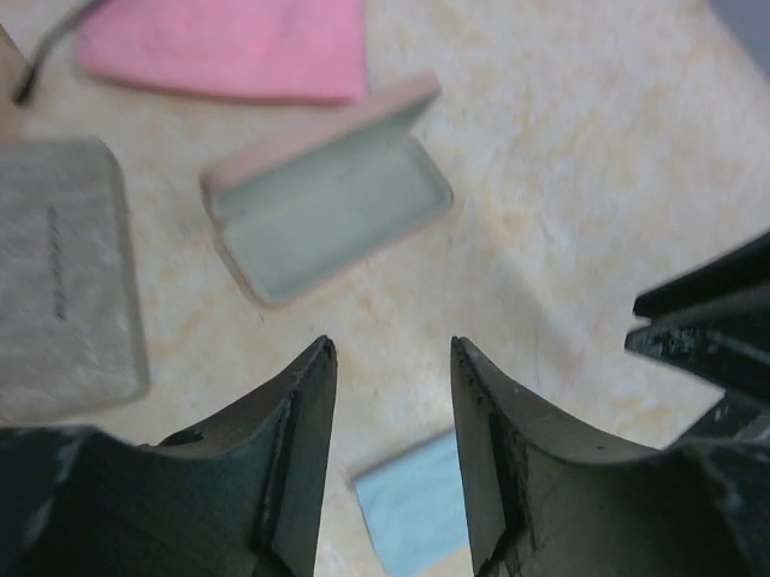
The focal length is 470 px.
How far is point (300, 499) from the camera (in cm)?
8.9
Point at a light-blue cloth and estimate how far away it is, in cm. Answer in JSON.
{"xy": [410, 498], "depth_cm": 29.7}
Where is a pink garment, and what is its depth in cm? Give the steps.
Position in the image: (231, 48)
Endpoints: (78, 51), (365, 51)
Span in pixels = 365 - 78 = 287 px
Real span ≈ 19.7 cm
Depth = focal length · real span / span in pixels = 470 · 19.7 / 287 = 32.3 cm
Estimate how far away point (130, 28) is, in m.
0.323
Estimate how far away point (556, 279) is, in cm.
36.9
